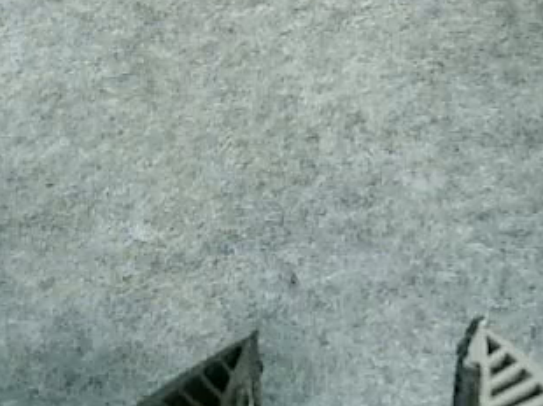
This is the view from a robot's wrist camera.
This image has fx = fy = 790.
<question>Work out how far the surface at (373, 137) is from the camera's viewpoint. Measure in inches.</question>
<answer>Approx. 8.6 in.</answer>
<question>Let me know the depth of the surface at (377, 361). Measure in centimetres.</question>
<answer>Approx. 18.2 cm.</answer>
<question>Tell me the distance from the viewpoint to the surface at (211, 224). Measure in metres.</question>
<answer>Approx. 0.212 m.</answer>
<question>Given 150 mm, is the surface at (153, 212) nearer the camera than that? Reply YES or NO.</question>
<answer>NO.</answer>
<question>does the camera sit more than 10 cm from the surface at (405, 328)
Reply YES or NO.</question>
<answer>YES.</answer>
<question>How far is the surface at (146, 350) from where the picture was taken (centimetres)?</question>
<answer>Approx. 19.5 cm.</answer>
